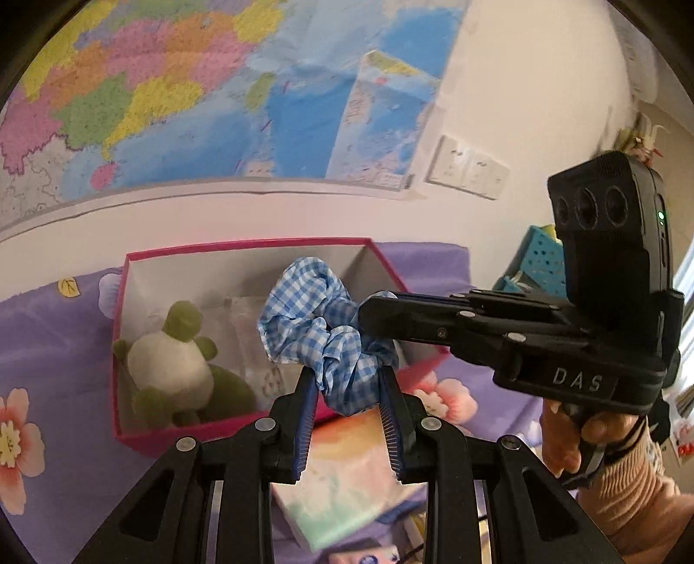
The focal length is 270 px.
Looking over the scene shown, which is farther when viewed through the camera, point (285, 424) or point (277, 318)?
point (277, 318)

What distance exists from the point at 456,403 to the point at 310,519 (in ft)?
0.766

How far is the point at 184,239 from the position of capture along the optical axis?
0.274 meters

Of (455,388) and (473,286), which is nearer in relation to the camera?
(455,388)

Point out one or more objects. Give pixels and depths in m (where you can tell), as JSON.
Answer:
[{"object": "panda toy", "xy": [174, 360], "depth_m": 0.147}, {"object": "pink box", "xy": [166, 438], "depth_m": 0.120}, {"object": "purple bedsheet", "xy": [57, 347]}, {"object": "blue gingham scrunchie", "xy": [321, 330]}]

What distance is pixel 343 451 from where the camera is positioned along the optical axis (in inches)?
7.06

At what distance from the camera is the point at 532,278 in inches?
29.38

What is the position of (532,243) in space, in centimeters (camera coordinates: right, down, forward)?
(60.9, -19.9, 71.1)

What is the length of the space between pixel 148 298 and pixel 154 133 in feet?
0.563

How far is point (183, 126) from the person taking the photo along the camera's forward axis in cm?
18.3

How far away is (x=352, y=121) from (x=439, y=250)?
0.318 metres

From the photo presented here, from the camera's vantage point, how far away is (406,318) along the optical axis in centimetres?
11.1

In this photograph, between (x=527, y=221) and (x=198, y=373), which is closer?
(x=198, y=373)

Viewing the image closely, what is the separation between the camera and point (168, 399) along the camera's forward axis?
133 mm

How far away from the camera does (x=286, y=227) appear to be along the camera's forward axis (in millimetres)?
340

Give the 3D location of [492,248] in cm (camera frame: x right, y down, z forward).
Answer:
(40.6, -15.4, 66.0)

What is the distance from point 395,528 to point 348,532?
0.236 ft

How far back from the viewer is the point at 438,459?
0.061 metres
